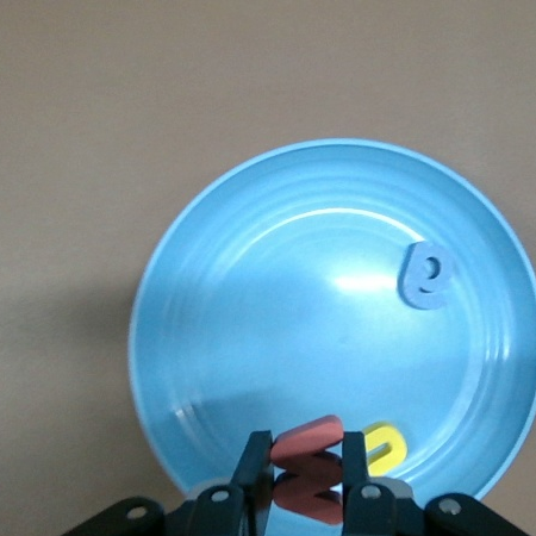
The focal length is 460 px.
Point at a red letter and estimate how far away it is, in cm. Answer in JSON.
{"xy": [307, 457], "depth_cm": 15.0}
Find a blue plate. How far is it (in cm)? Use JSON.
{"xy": [265, 310], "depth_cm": 23.3}
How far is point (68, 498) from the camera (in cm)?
22.7
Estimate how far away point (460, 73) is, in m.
0.247
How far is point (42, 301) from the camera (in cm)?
22.5
